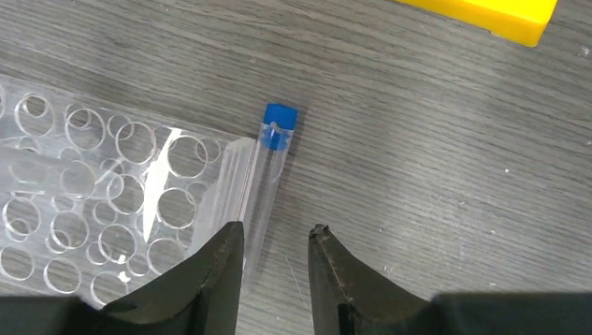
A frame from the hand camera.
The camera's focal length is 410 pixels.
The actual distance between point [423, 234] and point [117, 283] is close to fourteen centimetres.
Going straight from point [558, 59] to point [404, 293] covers thirteen centimetres.
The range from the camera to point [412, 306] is seven centimetres.
